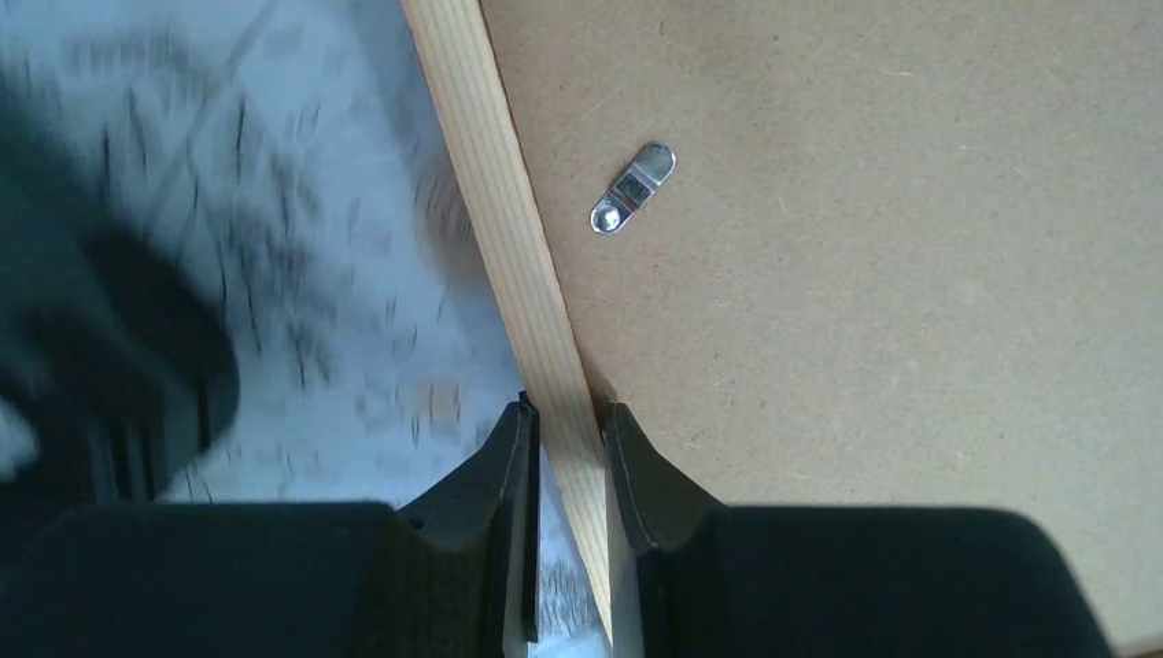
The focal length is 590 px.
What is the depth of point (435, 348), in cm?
15.1
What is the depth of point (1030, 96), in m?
0.134
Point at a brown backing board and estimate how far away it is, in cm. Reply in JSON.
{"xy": [866, 314], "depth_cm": 14.9}
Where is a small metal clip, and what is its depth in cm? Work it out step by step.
Location: (648, 172)
Edge pixels: (596, 231), (668, 147)
Apparent size = sqrt((668 - 596)^2 + (231 - 147)^2) = 111 px
True size: about 2.5 cm
Distance from the camera = focal length * true size / apparent size = 590 * 2.5 / 111 = 13.3 cm
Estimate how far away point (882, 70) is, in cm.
13.1
